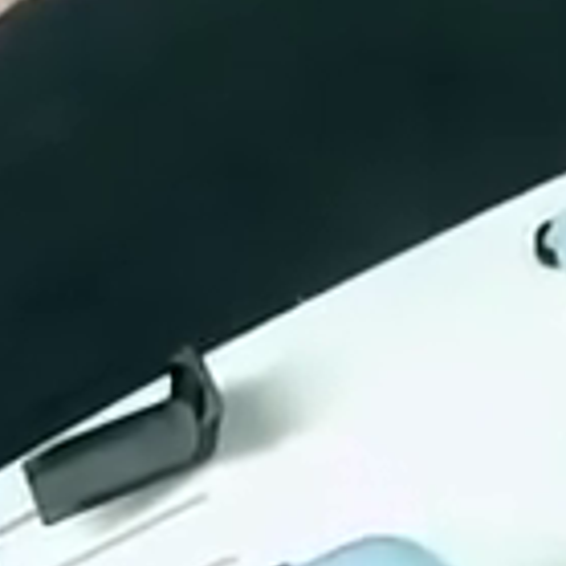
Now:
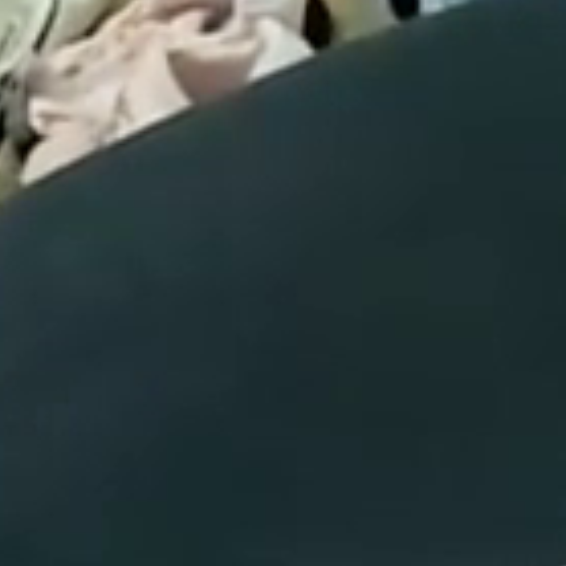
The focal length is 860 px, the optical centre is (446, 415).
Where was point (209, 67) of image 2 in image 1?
out of view
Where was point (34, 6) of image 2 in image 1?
out of view
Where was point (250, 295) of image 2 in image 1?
[311, 7]
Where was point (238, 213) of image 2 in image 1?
out of view
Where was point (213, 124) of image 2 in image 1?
out of view
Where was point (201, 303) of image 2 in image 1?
[266, 21]
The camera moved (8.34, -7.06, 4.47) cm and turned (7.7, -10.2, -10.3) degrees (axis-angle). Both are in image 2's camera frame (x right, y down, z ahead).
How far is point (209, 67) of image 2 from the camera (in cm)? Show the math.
Match in image 1: out of view, so can't triangulate
Depth ≈ 51.3 cm
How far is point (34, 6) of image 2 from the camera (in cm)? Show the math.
Match in image 1: out of view, so can't triangulate
Depth ≈ 60.1 cm
